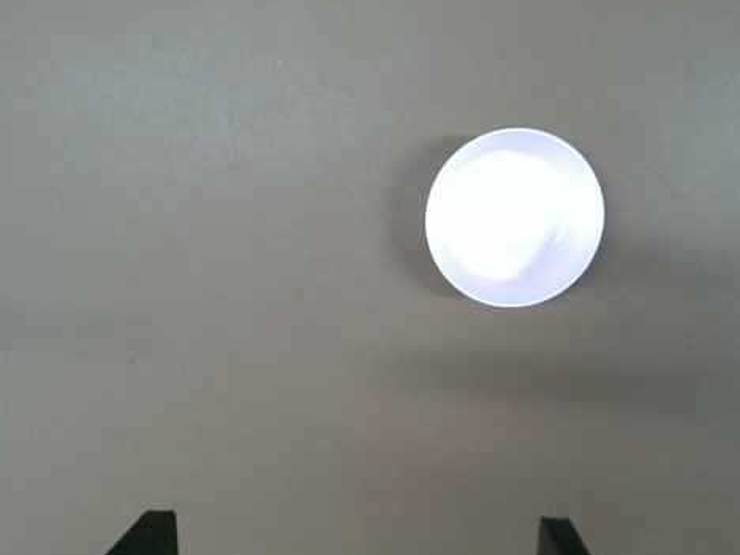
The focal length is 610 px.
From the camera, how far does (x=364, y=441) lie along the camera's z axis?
49.1cm

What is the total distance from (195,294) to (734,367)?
42.4 cm

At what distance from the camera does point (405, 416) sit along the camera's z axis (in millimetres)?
486

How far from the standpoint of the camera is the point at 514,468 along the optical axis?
0.485 meters

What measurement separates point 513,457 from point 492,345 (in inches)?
3.79

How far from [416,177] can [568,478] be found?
0.886 ft

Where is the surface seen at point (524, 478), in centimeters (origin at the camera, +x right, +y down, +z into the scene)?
(12.6, 16.4, 48.6)

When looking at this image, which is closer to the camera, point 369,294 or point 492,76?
point 492,76

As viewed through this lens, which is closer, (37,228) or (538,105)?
(538,105)

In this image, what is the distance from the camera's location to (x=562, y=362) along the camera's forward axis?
1.541 ft

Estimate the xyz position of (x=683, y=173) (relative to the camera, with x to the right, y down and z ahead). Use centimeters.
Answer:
(22.9, -7.6, 44.2)

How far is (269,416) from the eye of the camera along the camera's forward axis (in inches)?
19.46

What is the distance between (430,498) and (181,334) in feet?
0.796

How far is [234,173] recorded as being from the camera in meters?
0.467

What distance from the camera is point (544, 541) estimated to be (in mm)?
137

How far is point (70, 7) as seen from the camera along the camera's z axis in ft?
1.501

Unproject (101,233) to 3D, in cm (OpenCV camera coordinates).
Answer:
(-20.5, -3.3, 48.1)

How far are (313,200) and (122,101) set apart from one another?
0.156m

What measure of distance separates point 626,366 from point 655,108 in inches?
7.57

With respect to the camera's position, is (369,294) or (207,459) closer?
(369,294)

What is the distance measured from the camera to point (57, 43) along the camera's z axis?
462 mm
